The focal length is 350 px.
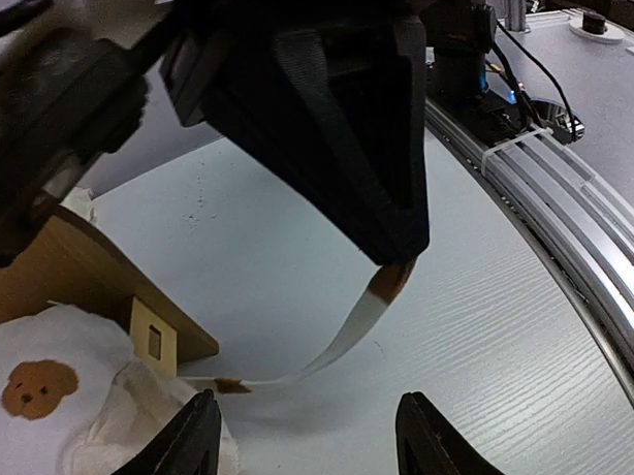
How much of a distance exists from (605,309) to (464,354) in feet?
0.40

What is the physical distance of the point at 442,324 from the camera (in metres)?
0.24

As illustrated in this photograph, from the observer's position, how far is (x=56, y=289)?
0.585ft

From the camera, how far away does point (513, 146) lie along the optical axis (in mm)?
320

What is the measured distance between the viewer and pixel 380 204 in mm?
97

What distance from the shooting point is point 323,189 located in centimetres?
9.6

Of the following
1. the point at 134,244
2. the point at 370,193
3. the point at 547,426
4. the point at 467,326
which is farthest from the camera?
the point at 134,244

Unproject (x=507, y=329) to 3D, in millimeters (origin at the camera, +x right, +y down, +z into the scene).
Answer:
(138, 67, 224)

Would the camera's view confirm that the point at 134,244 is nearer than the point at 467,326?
No

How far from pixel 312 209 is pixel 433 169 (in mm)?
132

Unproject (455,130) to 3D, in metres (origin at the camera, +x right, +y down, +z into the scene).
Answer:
(0.156, -0.119, 0.362)

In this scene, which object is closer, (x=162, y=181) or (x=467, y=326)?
(x=467, y=326)

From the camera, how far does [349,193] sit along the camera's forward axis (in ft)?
0.31

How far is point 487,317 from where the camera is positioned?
0.23 m

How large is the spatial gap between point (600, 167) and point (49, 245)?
1.499 ft

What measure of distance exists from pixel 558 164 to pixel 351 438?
0.31m

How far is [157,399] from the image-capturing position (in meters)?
0.15

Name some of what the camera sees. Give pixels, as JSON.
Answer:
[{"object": "string", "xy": [342, 346]}]
